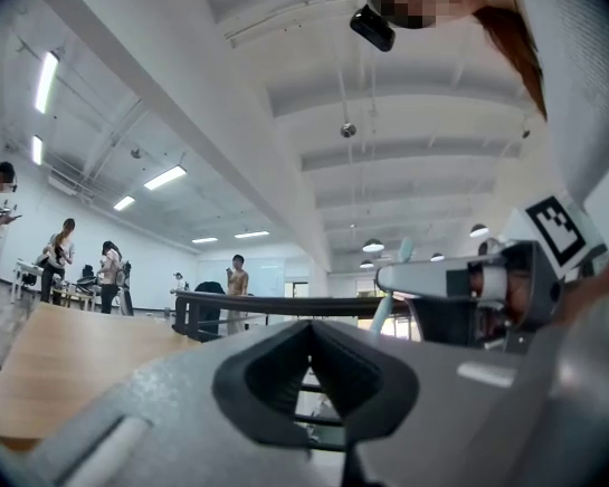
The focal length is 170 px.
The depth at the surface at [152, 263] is 12.8 ft.
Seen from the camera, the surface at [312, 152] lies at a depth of 9.6 ft.
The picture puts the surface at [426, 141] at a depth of 8.2 ft.
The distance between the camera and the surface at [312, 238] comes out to 12.9 ft.
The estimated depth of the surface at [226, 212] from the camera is 15.6 ft.
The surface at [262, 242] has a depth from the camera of 17.9 ft.
